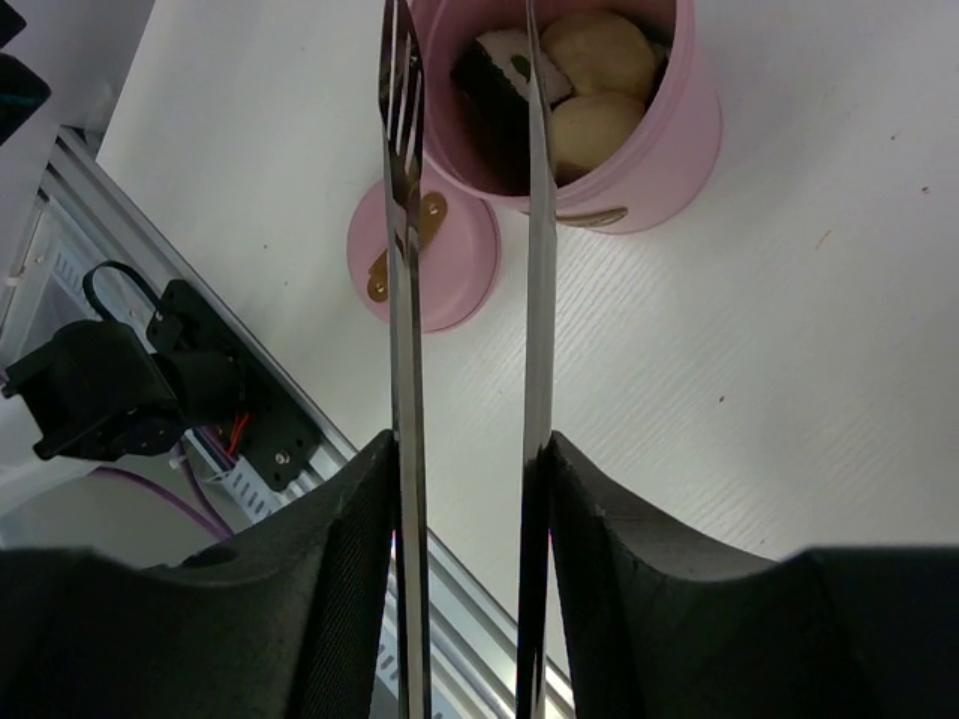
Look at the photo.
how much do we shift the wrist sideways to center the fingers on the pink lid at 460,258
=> 7 millimeters left
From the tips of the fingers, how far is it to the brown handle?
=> 244 millimeters
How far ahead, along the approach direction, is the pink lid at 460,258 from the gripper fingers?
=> 201 millimeters
